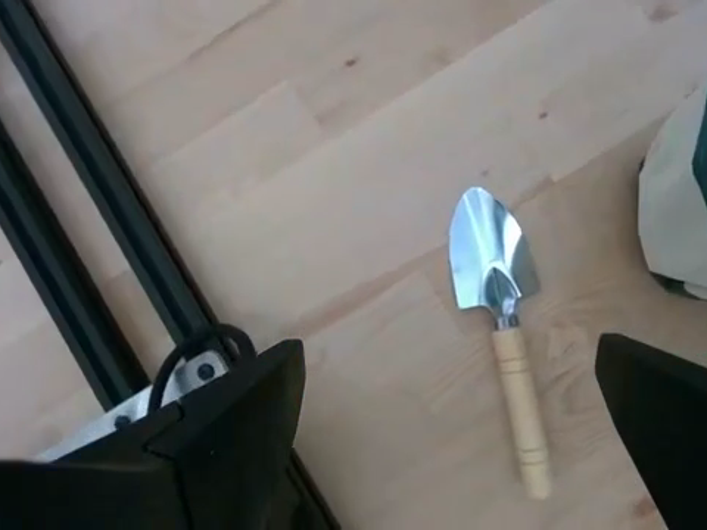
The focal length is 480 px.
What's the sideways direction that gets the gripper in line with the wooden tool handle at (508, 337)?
Right
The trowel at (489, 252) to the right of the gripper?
Yes
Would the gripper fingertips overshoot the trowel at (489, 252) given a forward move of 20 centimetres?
Yes
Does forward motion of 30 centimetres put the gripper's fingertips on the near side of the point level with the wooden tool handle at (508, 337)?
No
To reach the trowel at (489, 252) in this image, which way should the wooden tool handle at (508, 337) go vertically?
Up
